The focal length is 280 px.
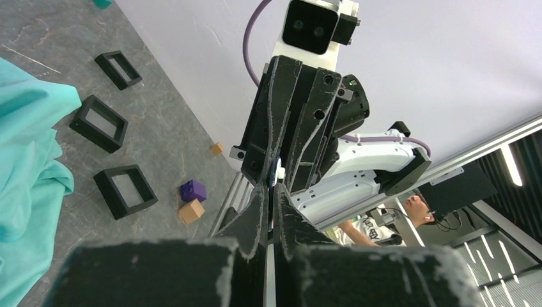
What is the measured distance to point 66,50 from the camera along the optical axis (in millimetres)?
453

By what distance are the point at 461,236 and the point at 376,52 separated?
441.4 cm

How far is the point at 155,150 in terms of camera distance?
1.750 feet

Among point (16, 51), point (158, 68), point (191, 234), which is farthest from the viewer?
point (158, 68)

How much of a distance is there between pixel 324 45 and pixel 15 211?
308 mm

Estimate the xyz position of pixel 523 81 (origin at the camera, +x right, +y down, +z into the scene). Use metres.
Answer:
(0.644, -0.190, 0.712)

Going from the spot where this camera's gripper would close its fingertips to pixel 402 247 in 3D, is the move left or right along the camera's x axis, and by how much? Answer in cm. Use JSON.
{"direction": "right", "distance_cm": 1.7}

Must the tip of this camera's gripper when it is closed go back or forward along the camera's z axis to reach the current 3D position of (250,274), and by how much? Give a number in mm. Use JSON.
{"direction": "back", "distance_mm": 105}

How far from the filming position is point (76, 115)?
0.39m

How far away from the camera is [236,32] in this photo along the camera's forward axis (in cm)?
73.4

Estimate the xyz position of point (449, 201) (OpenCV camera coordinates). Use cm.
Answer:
(64.4, 17.3, 101.6)

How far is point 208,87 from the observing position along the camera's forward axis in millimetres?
783

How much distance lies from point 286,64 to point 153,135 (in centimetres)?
41.9

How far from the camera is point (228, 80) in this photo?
77.5 cm

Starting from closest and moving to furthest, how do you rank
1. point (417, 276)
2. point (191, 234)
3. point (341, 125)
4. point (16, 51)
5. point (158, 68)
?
1. point (417, 276)
2. point (341, 125)
3. point (16, 51)
4. point (191, 234)
5. point (158, 68)

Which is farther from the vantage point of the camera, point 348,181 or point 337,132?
point 348,181

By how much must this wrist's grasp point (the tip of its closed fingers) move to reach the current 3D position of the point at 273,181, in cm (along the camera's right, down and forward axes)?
(0.1, -0.3, 0.4)

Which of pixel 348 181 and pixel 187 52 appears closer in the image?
pixel 348 181

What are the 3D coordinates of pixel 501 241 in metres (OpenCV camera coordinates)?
(3.140, 1.207, 3.798)

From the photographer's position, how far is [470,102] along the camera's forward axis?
0.74m

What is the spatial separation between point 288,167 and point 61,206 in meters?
0.30

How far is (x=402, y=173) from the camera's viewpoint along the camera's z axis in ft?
1.63

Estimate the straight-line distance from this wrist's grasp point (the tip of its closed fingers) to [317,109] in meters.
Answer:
0.09

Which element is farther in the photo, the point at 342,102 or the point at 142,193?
the point at 142,193

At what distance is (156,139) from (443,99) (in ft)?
2.38

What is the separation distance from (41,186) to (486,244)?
4.99 metres

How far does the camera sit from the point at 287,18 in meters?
0.23
